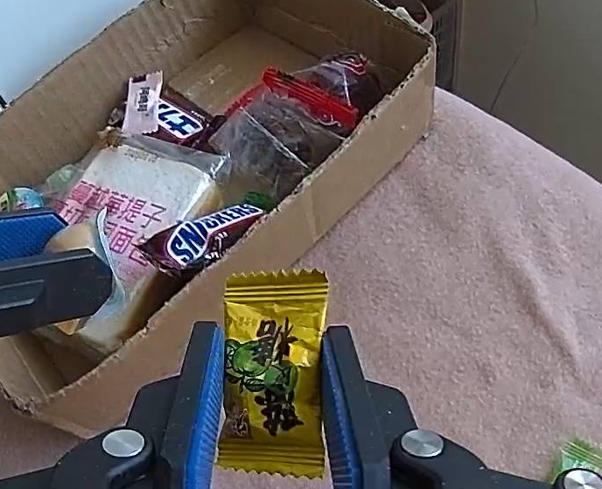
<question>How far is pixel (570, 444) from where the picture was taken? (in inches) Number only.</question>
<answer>7.9</answer>
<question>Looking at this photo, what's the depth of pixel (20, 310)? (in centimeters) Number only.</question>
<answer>11.5</answer>
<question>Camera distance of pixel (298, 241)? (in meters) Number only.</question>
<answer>0.251</answer>
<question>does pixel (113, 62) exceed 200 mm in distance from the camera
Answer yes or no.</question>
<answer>Yes</answer>
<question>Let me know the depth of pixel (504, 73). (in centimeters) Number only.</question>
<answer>75.7</answer>
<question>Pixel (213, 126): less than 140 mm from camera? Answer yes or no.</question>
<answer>No</answer>
